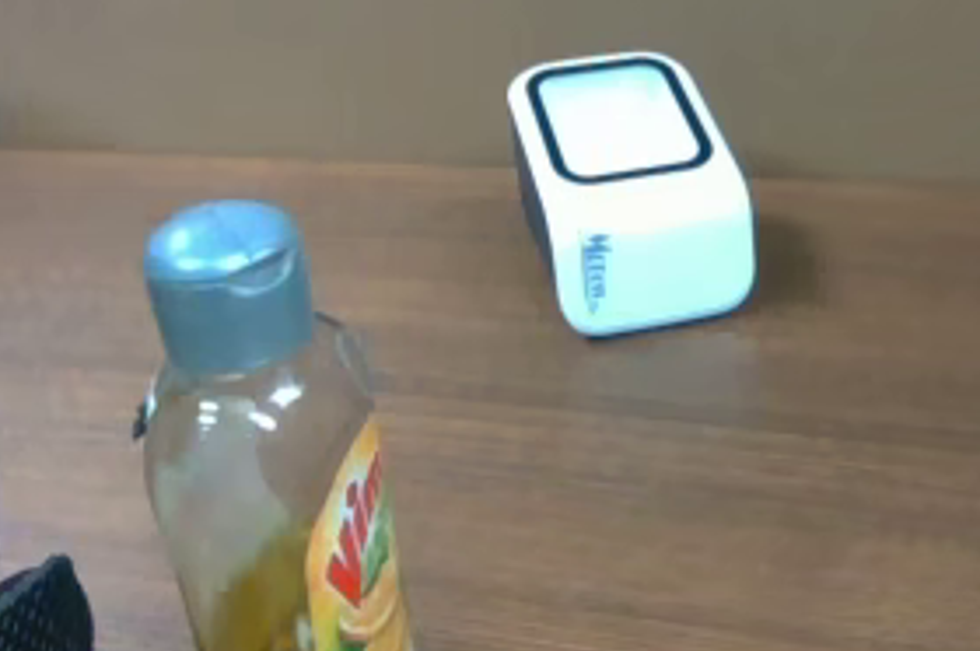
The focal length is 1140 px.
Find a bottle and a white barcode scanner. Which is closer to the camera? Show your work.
Bottle: at (264, 439), depth ≈ 22.6 cm
White barcode scanner: at (628, 173), depth ≈ 49.5 cm
Depths: 22.6 < 49.5
Answer: bottle
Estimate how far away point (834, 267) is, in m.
0.539
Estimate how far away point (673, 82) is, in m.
0.544
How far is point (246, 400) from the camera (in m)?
0.225
